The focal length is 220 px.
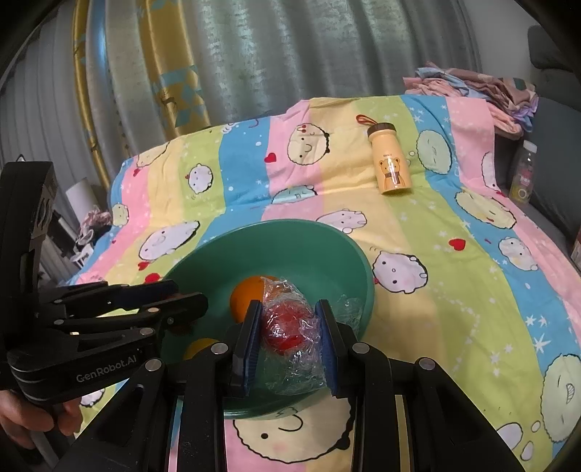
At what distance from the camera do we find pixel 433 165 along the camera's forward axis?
1.340ft

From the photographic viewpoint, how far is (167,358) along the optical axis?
0.164 metres

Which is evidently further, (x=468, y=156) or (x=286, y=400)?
(x=468, y=156)

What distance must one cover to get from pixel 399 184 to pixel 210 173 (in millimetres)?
426

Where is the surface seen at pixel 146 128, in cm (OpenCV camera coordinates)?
(-68.6, -58.0, 81.1)

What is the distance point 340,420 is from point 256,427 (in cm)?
6.8

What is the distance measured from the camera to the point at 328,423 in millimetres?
132

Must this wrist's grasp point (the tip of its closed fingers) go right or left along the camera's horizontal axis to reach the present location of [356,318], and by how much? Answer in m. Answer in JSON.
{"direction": "right", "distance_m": 0.043}

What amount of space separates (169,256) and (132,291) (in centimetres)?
28.0

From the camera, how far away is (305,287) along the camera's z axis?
0.245 m

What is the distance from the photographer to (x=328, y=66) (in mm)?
690

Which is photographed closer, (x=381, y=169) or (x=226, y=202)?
(x=381, y=169)

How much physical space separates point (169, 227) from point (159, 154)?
0.238m

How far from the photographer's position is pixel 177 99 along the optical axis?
0.725 meters

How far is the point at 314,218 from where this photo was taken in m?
0.376

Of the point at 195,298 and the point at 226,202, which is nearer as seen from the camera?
the point at 195,298

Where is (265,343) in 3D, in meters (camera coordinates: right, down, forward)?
(-0.011, 0.047, 0.103)

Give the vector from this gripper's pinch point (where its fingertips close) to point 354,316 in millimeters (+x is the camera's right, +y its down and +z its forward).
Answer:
(43, 8, 9)

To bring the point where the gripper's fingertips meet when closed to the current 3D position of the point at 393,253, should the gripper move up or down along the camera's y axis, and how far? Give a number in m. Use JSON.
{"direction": "up", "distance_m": 0.029}

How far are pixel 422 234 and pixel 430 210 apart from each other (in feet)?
0.269

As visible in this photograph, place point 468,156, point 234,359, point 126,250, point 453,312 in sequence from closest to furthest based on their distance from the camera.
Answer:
point 234,359
point 453,312
point 468,156
point 126,250

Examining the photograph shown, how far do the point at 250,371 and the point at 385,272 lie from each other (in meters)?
0.213

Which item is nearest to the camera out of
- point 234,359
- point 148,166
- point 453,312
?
point 234,359

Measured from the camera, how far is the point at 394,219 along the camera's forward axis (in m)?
0.330

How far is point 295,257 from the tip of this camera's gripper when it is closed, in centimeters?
12.4

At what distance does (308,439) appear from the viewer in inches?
4.87

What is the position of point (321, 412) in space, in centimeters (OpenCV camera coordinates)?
(2.6, 13.0, 14.2)
